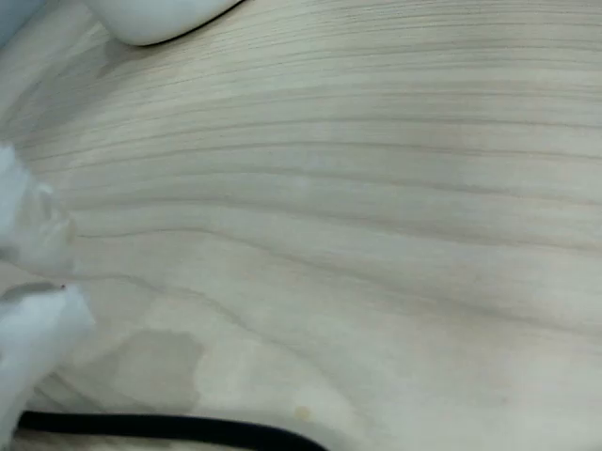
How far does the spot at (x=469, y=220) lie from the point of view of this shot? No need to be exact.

86mm.

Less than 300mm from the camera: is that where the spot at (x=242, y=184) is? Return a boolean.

True

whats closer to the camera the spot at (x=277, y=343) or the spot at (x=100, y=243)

The spot at (x=277, y=343).

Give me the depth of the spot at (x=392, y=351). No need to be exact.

77mm.

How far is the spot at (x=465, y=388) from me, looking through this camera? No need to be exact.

70mm.

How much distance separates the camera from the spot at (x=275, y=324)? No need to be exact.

88mm.

